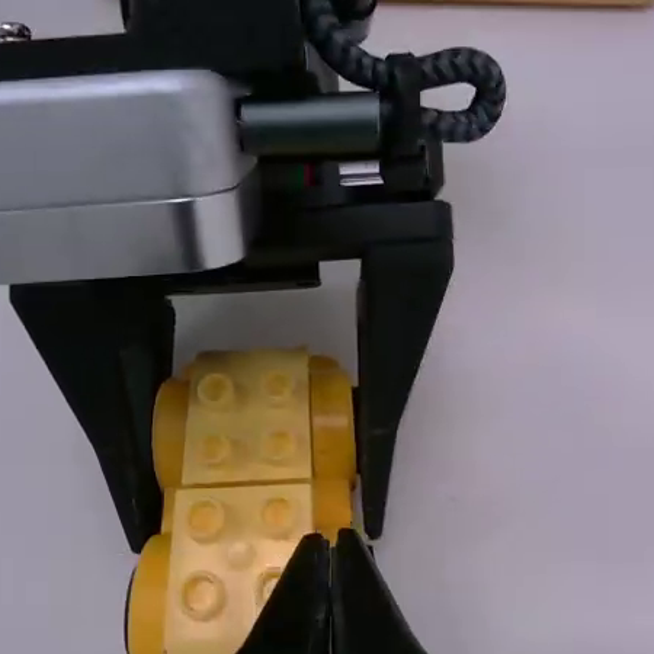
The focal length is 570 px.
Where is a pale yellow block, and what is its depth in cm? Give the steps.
Position in the image: (247, 428)
Edge pixels: (187, 419), (308, 416)
Size in the image = sqrt((308 - 187)^2 + (419 - 416)^2) = 121 px
Real size ≈ 3.1 cm
Depth = focal length * real size / size in the image = 570 * 3.1 / 121 = 14.6 cm
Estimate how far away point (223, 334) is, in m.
0.210
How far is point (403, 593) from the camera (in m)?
0.163
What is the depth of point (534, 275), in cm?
23.3
